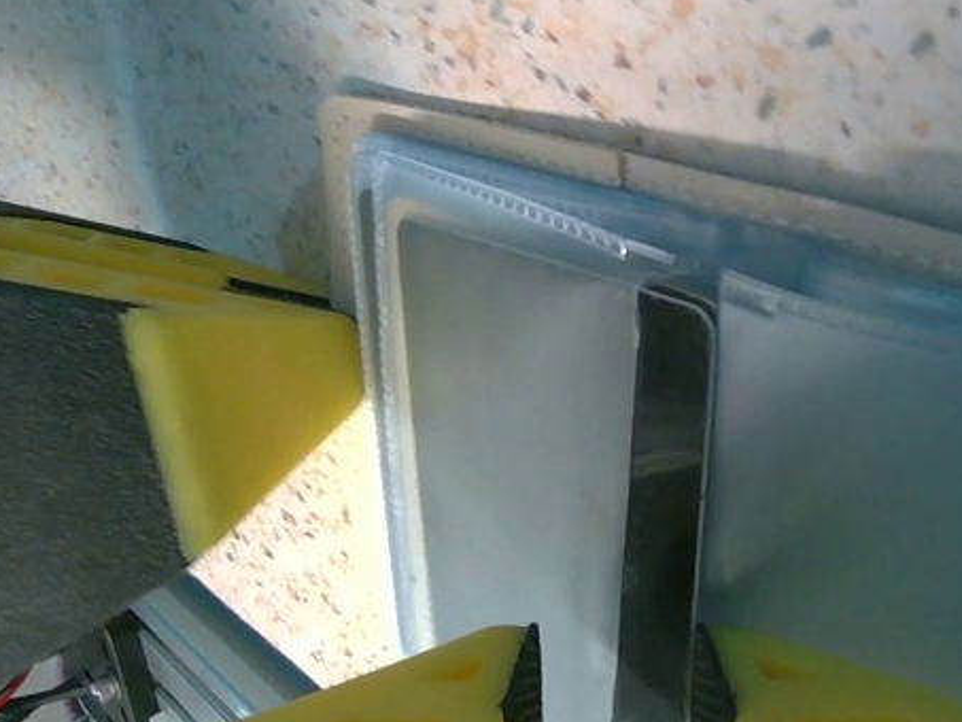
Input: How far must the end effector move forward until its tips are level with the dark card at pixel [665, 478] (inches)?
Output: 0.5 in.
